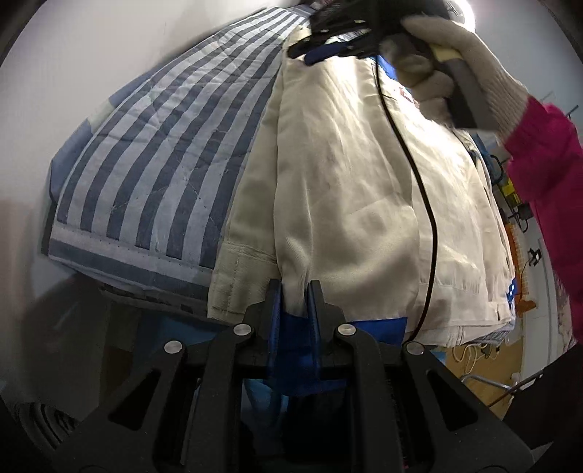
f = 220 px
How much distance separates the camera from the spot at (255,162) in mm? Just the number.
163
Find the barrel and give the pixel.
Barrel not visible
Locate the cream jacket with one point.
(345,189)
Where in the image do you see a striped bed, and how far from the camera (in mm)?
(153,153), 130 mm
